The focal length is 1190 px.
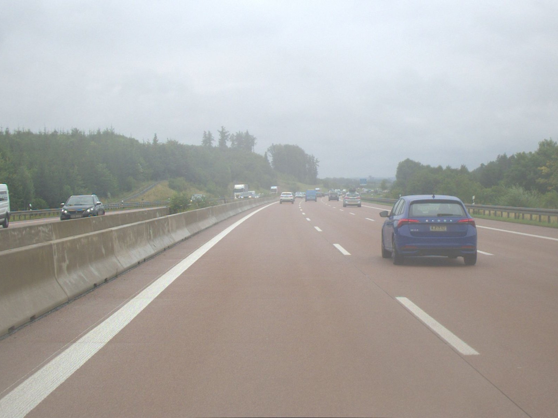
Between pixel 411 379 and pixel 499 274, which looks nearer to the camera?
pixel 411 379

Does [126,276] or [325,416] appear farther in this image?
[126,276]

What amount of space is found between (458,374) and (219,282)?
1022 cm

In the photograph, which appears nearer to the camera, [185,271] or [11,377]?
[11,377]

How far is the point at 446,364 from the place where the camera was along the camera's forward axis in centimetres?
1071

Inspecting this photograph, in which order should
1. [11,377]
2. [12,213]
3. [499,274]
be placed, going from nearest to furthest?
[11,377] → [499,274] → [12,213]

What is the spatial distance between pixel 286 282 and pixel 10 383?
35.7 ft

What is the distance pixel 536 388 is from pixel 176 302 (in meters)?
8.04

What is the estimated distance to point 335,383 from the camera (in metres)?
9.69

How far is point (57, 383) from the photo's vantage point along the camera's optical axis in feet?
31.4

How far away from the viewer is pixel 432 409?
847cm

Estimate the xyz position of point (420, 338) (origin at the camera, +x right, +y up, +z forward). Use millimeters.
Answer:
(1489, -1359, 12601)

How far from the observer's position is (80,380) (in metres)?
9.75

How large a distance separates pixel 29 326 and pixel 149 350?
2.00 m

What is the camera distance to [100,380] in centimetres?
974

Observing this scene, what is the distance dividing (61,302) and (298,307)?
3157 mm

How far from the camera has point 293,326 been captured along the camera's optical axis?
13.8 meters

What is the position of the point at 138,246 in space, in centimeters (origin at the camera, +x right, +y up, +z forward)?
(-285, -76, 2417)

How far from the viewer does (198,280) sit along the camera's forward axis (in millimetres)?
20705

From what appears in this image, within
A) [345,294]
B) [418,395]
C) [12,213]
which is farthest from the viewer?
[12,213]

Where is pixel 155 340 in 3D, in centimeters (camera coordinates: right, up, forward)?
(-128, -135, 1237)

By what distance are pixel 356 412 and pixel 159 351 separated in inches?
144

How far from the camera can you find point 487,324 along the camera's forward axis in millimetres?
13999
